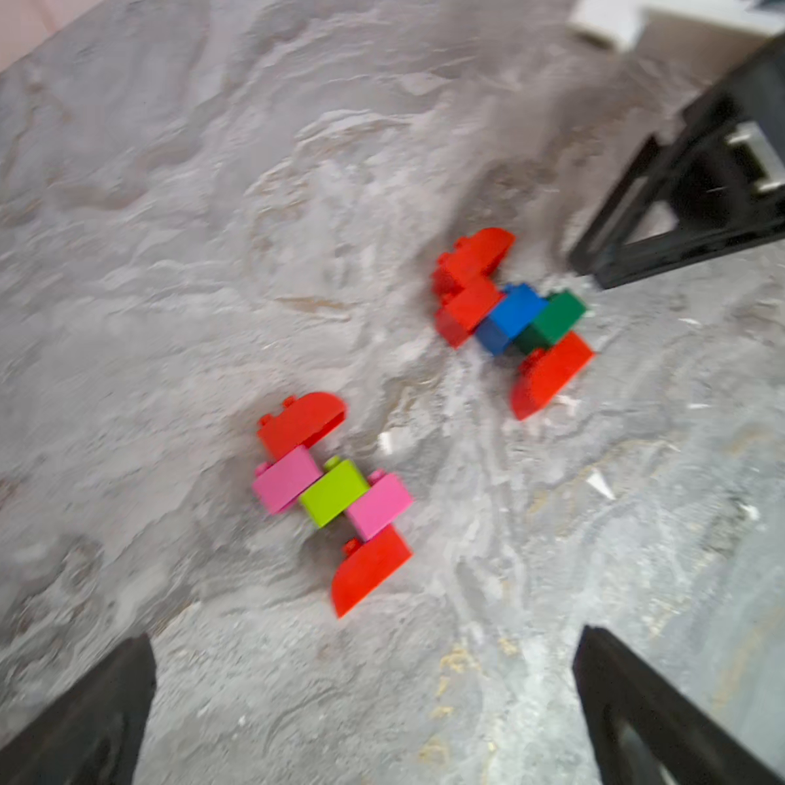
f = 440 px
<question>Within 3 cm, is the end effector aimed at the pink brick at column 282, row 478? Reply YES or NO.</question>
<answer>NO</answer>
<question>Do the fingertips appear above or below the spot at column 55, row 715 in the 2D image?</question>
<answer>above</answer>
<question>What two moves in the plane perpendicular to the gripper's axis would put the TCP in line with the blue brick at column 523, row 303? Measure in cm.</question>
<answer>9.2 cm to the right and 2.0 cm up</answer>
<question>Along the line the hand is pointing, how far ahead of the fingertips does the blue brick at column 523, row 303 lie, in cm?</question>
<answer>19.0 cm</answer>
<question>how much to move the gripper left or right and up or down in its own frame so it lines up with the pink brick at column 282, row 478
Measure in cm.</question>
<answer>4.3 cm to the left and 4.9 cm down</answer>
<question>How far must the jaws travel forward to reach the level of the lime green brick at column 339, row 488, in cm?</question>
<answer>12.4 cm</answer>
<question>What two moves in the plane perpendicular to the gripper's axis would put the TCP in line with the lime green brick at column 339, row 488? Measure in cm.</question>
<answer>1.3 cm to the left and 5.3 cm down</answer>
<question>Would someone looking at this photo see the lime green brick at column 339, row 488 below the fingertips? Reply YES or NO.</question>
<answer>NO</answer>
